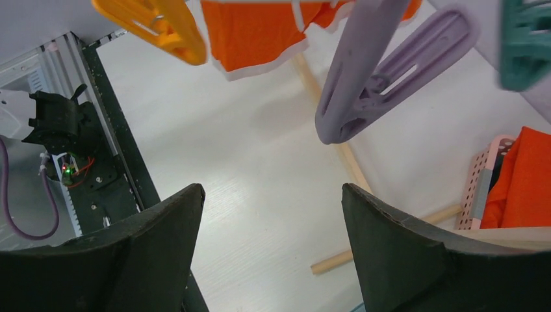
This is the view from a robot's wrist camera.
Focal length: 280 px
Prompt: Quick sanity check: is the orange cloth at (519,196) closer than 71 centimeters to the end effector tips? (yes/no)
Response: yes

